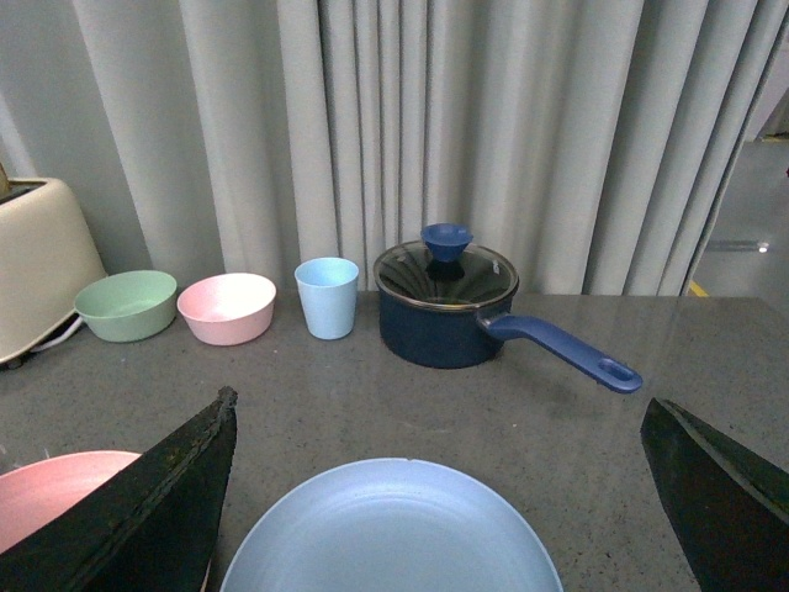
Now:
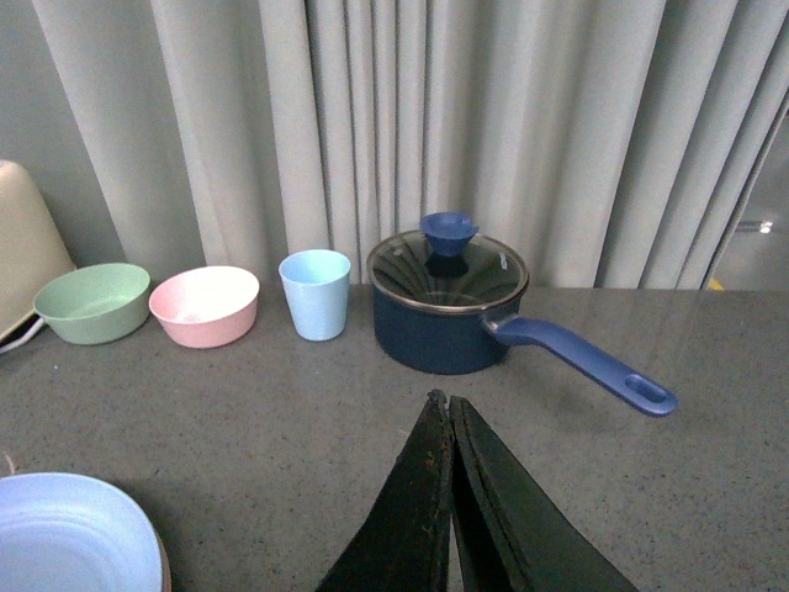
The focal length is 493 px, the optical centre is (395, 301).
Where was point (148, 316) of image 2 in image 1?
[175, 317]
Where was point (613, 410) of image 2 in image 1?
[595, 398]
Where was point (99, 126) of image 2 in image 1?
[135, 147]
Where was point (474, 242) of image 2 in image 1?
[469, 250]
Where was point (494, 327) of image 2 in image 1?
[487, 323]
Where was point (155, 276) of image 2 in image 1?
[181, 282]
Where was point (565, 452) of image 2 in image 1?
[550, 433]
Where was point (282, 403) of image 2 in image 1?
[298, 392]
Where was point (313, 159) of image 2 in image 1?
[325, 176]
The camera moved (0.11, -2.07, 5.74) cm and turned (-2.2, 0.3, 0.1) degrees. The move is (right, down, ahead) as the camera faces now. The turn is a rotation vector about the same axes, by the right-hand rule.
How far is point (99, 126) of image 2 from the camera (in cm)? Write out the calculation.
Same point in image 1: (135, 147)
Lens distortion: small
Corrected for the turn = (135, 147) rotated by (2.2, -0.3, -0.1) degrees = (128, 126)
Shift in x = 128 − 99 = 29 px
Pixels from centre = 128 − 395 = -267 px
Depth = (focal length × move right − pixels from centre × move ahead) / shift = (493 × 0.11 − (-267) × 5.74) / 29 = (54.23 − (-1532.58)) / 29 = 1586.81 / 29 = 54.7 cm
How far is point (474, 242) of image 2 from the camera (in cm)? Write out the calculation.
Same point in image 1: (469, 250)
Lens distortion: small
Corrected for the turn = (469, 250) rotated by (2.2, -0.3, -0.1) degrees = (467, 231)
Shift in y = 231 − 242 = -11 px
Pixels from centre = 231 − 301 = -70 px
Depth = (focal length × move down − pixels from centre × move ahead) / shift = (493 × (-2.07) − (-70) × 5.74) / (-11) = (-1020.51 − (-401.8)) / (-11) = -618.71 / (-11) = 56.2 cm
